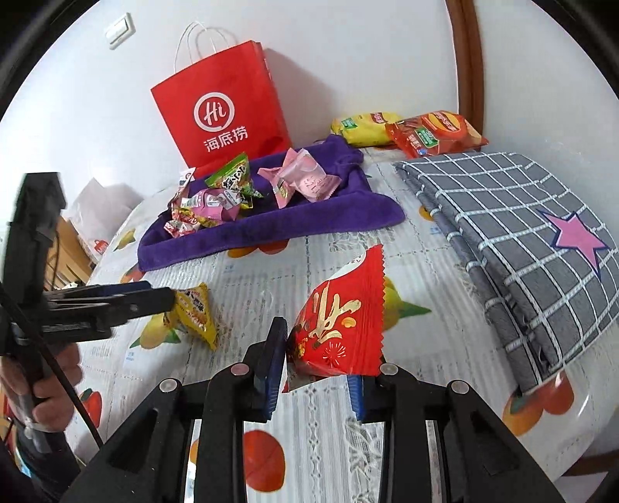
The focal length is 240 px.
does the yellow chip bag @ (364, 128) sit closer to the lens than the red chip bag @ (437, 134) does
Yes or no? no
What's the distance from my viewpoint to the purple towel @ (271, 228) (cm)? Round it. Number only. 28
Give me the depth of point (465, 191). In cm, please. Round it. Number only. 23
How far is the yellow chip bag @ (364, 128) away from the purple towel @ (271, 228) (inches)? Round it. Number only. 12
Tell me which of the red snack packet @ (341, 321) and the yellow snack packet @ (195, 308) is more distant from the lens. yellow snack packet
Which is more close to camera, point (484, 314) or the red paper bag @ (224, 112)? point (484, 314)
